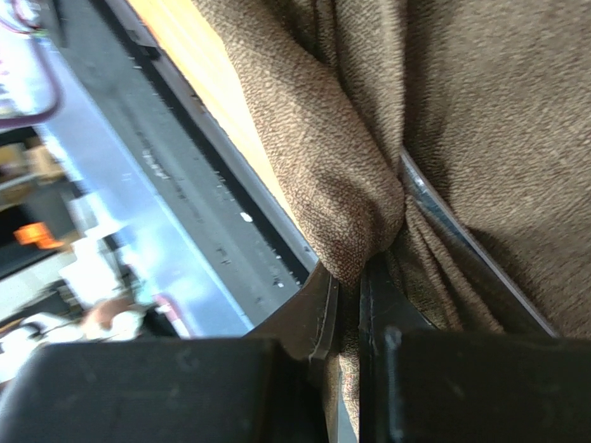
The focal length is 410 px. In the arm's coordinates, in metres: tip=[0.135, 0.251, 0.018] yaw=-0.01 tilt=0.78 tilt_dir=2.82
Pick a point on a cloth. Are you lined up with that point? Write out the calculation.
Cloth: at (562, 96)
Spot straight below the gripper: (366, 246)
Offset right in the image ~ 0.052 m
Offset up in the image ~ 0.074 m
Image right, in the arm's axes = (cos(yaw), sin(yaw)) = (cos(-0.01), sin(-0.01)) = (1.000, -0.010)
Image up, in the arm's axes = (-sin(yaw), cos(yaw)) = (0.010, 1.000)
Move = offset right * image right + offset up * image up = 0.052 * (1.000, -0.010) + 0.074 * (0.010, 1.000) = (0.053, 0.073) m
Goal = tip + move = (0.135, 0.251) + (0.053, 0.073) = (0.188, 0.324) m
Length of the move = sqrt(0.053**2 + 0.073**2) = 0.090 m
Lined up (within 0.02 m)? 0.090 >= 0.02, so no
